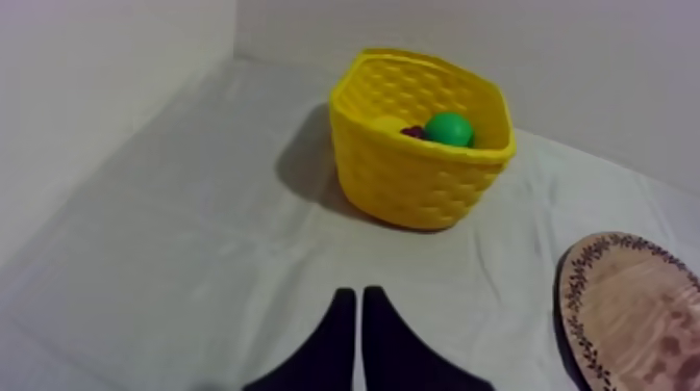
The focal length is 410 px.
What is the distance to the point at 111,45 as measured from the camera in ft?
1.322

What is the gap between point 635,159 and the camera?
2.057ft

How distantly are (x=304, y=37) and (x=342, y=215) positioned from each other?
1.366 feet

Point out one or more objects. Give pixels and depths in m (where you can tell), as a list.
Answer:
- small red fruit (414,131)
- green round fruit (448,128): 0.463 m
- basket (422,177): 0.360 m

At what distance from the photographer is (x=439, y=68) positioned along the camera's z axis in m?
0.532

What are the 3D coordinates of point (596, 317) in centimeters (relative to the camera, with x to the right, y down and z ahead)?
(24.2, 11.7, 32.9)

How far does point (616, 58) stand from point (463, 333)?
54.7 cm

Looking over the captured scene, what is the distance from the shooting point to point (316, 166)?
0.477m

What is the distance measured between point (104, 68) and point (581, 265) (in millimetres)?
596

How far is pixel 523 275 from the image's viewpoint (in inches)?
14.87

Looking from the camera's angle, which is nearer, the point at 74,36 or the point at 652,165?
the point at 74,36

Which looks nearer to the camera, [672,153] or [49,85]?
[49,85]

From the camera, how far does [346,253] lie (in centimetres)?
37.7

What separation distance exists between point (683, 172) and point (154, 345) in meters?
0.900

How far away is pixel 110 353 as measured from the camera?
10.35 inches

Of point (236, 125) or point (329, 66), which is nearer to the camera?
point (236, 125)

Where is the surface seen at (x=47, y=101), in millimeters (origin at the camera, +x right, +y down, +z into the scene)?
(-316, -102, 325)

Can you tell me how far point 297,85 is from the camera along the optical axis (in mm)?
654
